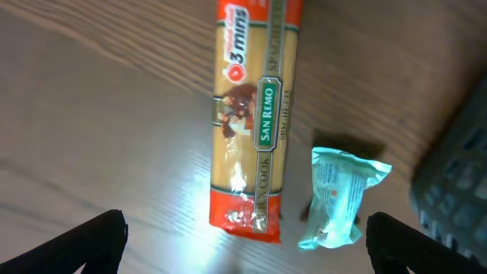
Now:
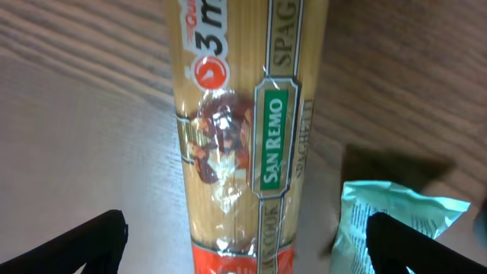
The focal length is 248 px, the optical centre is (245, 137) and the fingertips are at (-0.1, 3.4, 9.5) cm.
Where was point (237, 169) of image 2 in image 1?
[246, 129]
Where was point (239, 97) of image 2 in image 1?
[249, 86]
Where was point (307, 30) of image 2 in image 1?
[285, 54]
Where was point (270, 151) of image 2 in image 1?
[265, 119]
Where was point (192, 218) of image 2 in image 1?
[214, 167]
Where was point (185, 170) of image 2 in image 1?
[214, 132]
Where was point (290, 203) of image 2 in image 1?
[276, 158]
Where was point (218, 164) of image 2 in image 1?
[235, 125]
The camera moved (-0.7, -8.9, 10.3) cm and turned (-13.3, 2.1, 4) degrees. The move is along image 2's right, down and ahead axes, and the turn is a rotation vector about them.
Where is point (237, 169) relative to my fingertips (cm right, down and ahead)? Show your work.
In image 1: (246, 129)
Lens distortion: small
Without the rotation = (246, 129) rotated by (13.3, -2.1, -4) degrees = (234, 70)
Shift in y = 70 - 169 = -99 px
Pixels from centre = 70 - 137 = -67 px
Depth = (focal length * move down - pixels from centre * move ahead) / shift = (248 * (-8.9) - (-67) * 10.3) / (-99) = (-2207.2 - (-690.1)) / (-99) = -1517.1 / (-99) = 15.3 cm
Right of the camera = (x - centre x) * depth / focal length = (237 - 245) * 15.3 / 248 = -0.5 cm
Down from the camera = (y - centre y) * depth / focal length = (169 - 137) * 15.3 / 248 = 2.0 cm
From the fingertips = (right, down, depth) - fingertips = (-0.5, 2.0, 15.3) - (-0.1, 3.4, 9.5) = (-0.4, -1.4, 5.8) cm
Would the fingertips close on that exact spot? no
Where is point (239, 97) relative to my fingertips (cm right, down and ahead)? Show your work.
In image 1: (249, 86)
Lens distortion: small
Without the rotation = (249, 86) rotated by (13.3, -2.1, -4) degrees = (234, 22)
Shift in y = 22 - 97 = -75 px
Pixels from centre = 22 - 137 = -115 px
Depth = (focal length * move down - pixels from centre * move ahead) / shift = (248 * (-8.9) - (-115) * 10.3) / (-75) = (-2207.2 - (-1184.5)) / (-75) = -1022.7 / (-75) = 13.6 cm
Right of the camera = (x - centre x) * depth / focal length = (239 - 245) * 13.6 / 248 = -0.3 cm
Down from the camera = (y - centre y) * depth / focal length = (97 - 137) * 13.6 / 248 = -2.2 cm
From the fingertips = (right, down, depth) - fingertips = (-0.3, -2.2, 13.6) - (-0.1, 3.4, 9.5) = (-0.2, -5.6, 4.1) cm
Would the fingertips close on that exact spot? no
